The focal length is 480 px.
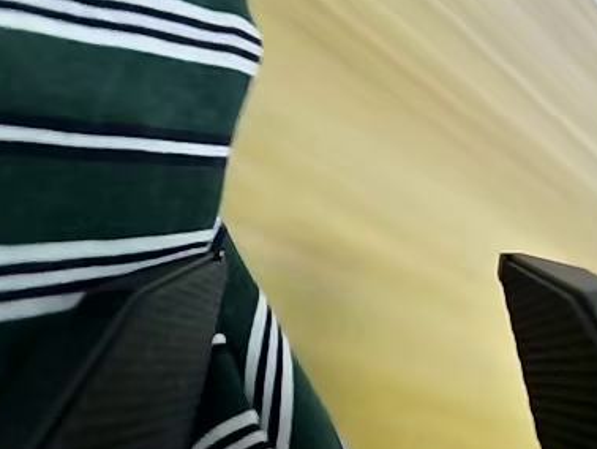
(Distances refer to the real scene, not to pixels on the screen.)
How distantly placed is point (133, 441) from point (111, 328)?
0.016 meters

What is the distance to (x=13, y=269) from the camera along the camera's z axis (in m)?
0.084

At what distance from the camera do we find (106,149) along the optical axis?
0.317 feet

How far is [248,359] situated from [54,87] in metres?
0.062

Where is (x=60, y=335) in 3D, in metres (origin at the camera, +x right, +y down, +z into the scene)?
(-0.032, 0.015, 0.070)

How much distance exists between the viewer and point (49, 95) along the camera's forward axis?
0.092m

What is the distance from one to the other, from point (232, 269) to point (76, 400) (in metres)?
0.055

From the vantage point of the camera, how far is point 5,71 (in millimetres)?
89

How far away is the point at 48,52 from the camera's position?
9.5cm

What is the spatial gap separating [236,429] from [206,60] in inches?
3.25

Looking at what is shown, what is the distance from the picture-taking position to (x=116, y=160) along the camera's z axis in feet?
0.320

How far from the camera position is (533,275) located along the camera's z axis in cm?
8.0

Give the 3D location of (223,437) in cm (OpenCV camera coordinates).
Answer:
(-1.3, 3.8, 8.9)

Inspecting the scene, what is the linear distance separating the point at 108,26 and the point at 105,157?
0.029 m

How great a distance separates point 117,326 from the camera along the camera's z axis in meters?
0.070

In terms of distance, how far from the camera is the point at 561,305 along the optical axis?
6.9 cm

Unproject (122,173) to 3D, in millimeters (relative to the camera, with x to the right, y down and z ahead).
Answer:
(-33, -10, 98)
